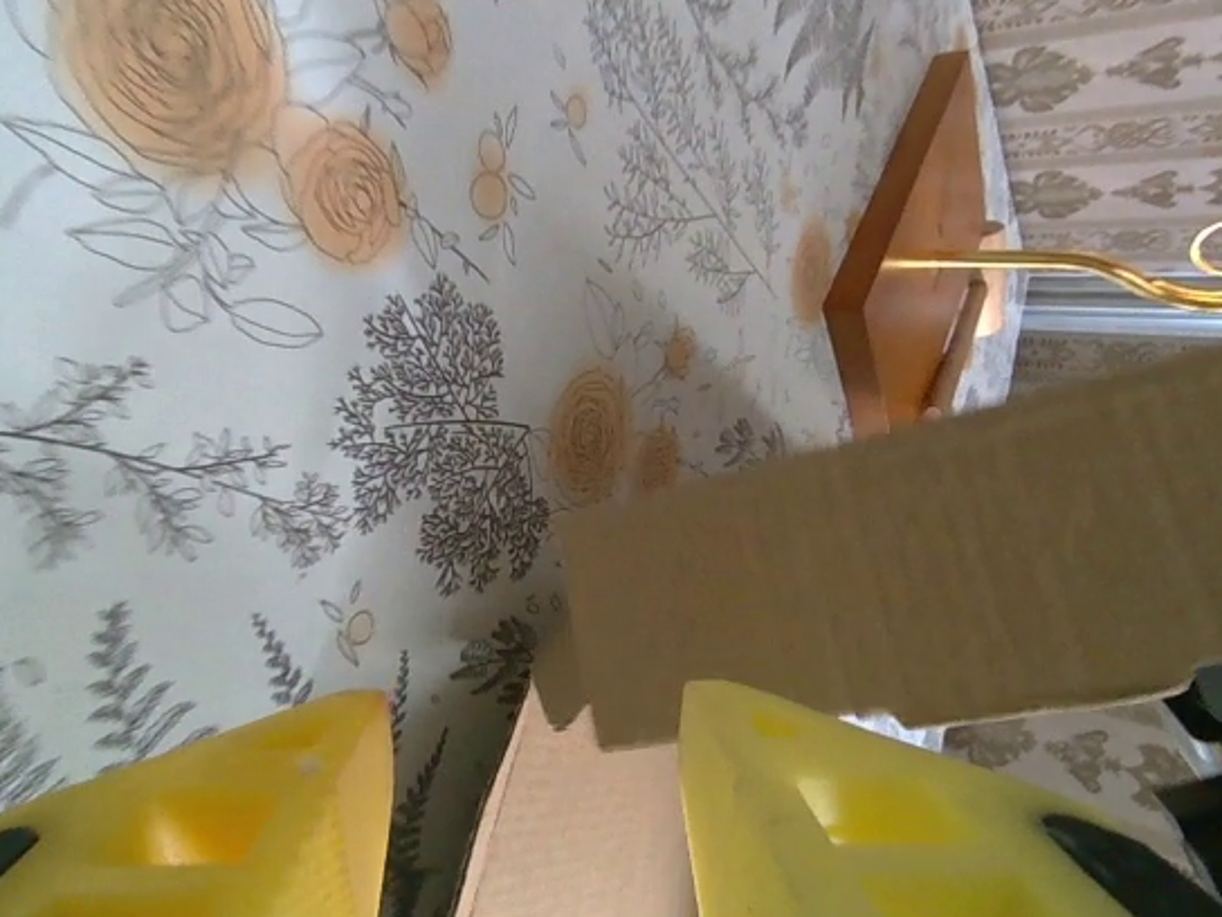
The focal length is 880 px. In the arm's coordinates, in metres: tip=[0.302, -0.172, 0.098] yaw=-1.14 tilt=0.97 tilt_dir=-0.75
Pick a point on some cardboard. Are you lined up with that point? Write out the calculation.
Cardboard: at (1020, 558)
Where the gripper would land if lowered straight down: (123, 582)
Error right in the image: about 0.078 m
Error up in the image: about 0.004 m
Image right, in the arm's axes = (cos(yaw), sin(yaw)) = (cos(-1.14), sin(-1.14)) = (0.418, -0.909)
Image up, in the arm's axes = (-sin(yaw), cos(yaw)) = (0.909, 0.418)
Move = error right * image right + error up * image up = 0.078 * (0.418, -0.909) + 0.004 * (0.909, 0.418) = (0.036, -0.069) m
Goal = tip + move = (0.302, -0.172) + (0.036, -0.069) = (0.338, -0.241) m
Distance to move = sqrt(0.036^2 + (-0.069)^2) = 0.078 m
Lined up (within 0.02 m)? 0.078 >= 0.02, so no
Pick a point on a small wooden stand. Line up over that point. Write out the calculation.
Small wooden stand: at (897, 318)
Where the gripper would land if lowered straight down: (123, 582)
Error right in the image: about 0.371 m
Error up in the image: about 0.030 m
Image right, in the arm's axes = (cos(yaw), sin(yaw)) = (cos(-1.14), sin(-1.14)) = (0.418, -0.909)
Image up, in the arm's axes = (-sin(yaw), cos(yaw)) = (0.909, 0.418)
Move = error right * image right + error up * image up = 0.371 * (0.418, -0.909) + 0.030 * (0.909, 0.418) = (0.182, -0.325) m
Goal = tip + move = (0.302, -0.172) + (0.182, -0.325) = (0.484, -0.497) m
Distance to move = sqrt(0.182^2 + (-0.325)^2) = 0.372 m
Lined up before the move (within 0.02 m)? 0.372 >= 0.02, so no
